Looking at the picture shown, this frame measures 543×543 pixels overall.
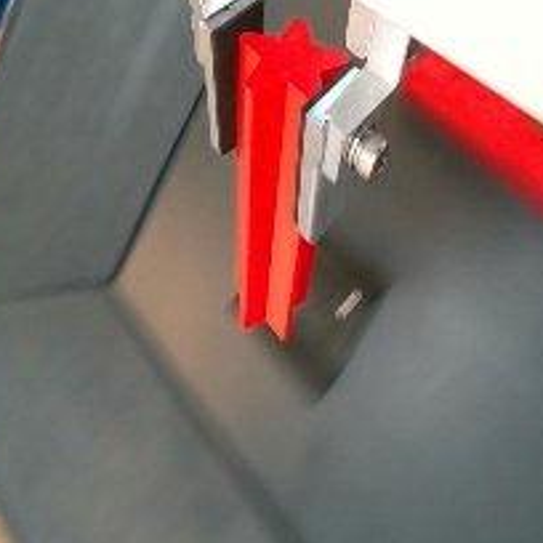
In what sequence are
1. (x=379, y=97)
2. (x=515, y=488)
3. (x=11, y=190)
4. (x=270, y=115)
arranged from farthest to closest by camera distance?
(x=11, y=190) > (x=515, y=488) > (x=270, y=115) > (x=379, y=97)

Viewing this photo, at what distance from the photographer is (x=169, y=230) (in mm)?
524

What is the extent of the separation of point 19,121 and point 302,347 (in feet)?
1.248

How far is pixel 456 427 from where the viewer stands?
0.389m

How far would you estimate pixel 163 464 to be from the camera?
46.8cm

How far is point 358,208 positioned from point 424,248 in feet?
0.234

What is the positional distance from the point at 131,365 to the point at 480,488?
39.1 cm

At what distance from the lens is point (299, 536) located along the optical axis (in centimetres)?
44.7

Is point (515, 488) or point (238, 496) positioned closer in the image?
point (515, 488)

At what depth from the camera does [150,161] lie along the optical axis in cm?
51.6

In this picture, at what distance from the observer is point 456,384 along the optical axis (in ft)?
1.279

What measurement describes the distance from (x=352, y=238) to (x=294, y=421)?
16.0 centimetres

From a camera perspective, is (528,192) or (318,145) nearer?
(318,145)

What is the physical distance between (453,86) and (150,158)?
1.143ft

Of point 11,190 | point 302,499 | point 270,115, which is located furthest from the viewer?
point 11,190

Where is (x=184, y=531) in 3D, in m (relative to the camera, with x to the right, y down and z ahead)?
(-0.091, 0.205, 0.440)

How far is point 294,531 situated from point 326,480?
5.7 cm

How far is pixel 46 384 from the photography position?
1.614 ft

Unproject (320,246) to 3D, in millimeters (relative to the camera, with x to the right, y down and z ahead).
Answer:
(52, -20, 441)

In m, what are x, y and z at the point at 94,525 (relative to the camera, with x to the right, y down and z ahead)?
(-0.185, 0.199, 0.432)

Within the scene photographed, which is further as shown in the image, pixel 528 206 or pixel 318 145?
pixel 528 206

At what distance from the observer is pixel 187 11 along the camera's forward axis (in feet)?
1.552

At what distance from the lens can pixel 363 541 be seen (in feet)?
1.379
